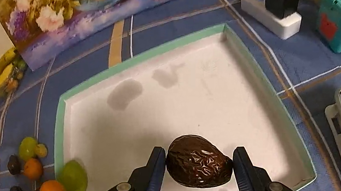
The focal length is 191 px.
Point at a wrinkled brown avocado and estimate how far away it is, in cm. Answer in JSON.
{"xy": [198, 165], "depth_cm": 10.0}
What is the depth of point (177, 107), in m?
0.236
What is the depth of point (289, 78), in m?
0.230
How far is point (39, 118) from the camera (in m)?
0.283
